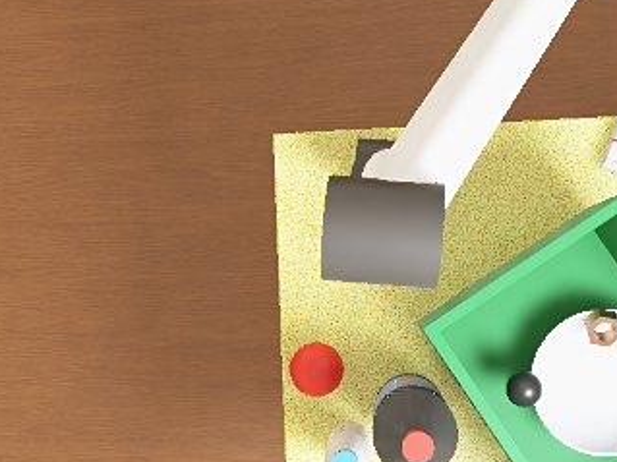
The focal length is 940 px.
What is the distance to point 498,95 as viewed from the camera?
711 mm

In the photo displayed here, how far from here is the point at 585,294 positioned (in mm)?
1175

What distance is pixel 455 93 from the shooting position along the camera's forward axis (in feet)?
2.30

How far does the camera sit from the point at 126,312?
6.445 ft

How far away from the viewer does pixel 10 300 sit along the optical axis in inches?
78.18

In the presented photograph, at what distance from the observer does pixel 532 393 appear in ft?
3.54

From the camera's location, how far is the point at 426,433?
88.0cm
